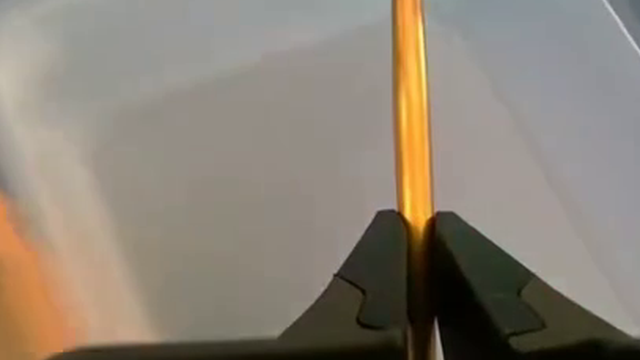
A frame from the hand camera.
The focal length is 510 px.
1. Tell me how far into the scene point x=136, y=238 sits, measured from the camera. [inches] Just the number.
7.4
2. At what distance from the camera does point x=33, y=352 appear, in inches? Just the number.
6.7
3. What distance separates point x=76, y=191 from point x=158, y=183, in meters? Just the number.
0.028
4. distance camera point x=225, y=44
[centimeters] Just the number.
21.5
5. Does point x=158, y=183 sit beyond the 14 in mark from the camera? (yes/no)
No
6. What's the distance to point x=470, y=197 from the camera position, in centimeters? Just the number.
21.1
